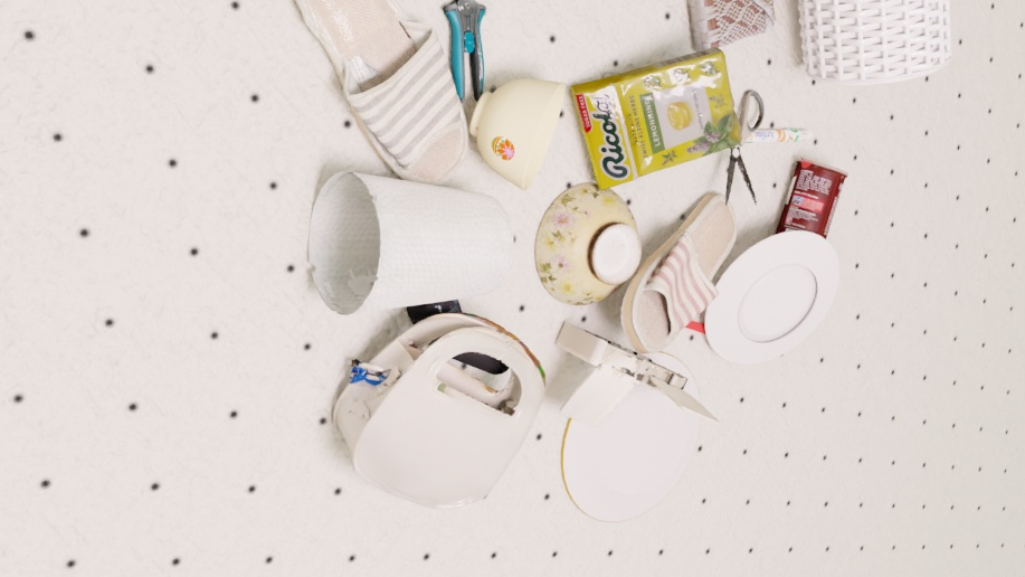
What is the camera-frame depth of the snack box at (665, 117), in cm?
116.2
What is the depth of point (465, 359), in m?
1.075
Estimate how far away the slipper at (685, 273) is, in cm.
123.6
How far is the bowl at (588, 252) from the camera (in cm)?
118.0
